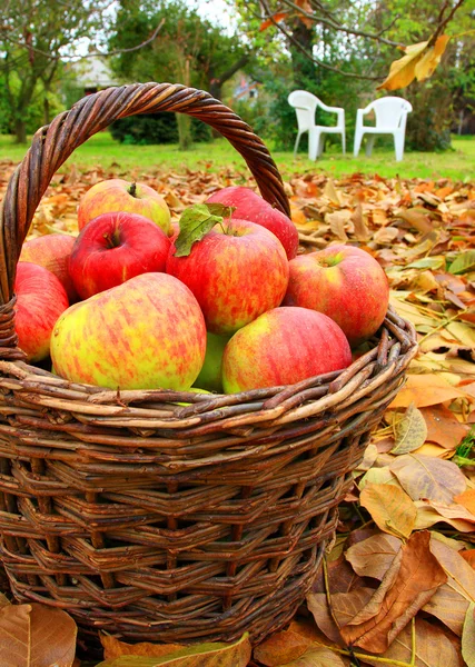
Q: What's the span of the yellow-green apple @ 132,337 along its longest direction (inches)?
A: About 3.1 inches.
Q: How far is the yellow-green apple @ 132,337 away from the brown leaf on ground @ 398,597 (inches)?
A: Estimated: 8.2 inches.
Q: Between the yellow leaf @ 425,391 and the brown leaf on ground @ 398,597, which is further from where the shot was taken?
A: The yellow leaf is more distant.
